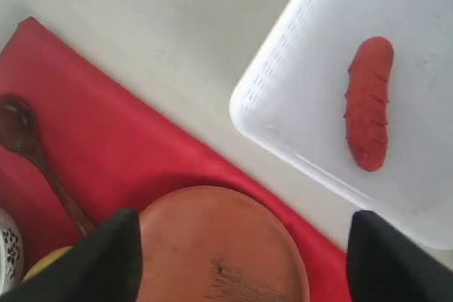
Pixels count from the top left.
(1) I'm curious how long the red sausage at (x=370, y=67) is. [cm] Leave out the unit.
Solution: 9.3
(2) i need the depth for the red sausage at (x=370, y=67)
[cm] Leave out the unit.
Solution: 29.9
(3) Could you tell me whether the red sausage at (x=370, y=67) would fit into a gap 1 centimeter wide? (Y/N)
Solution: N
